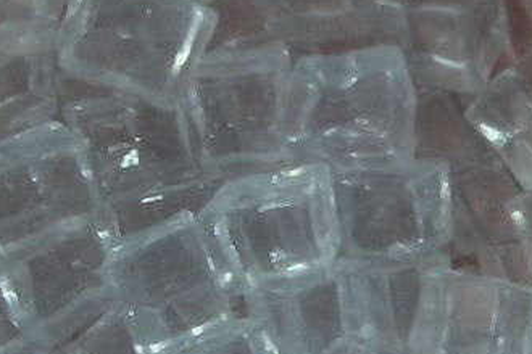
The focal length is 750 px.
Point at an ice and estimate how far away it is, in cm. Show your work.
Position in the image: (133, 36)
Edges: (68, 7), (193, 68)
Span in pixels = √((193 − 68)² + (68 − 7)²) = 139 px
Physical span ≈ 3.0 cm
Depth = focal length × physical span ÷ span in pixels = 750 × 3.0 ÷ 139 = 16.2 cm
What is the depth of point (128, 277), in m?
0.168
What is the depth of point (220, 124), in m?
0.173
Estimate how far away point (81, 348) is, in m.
0.168
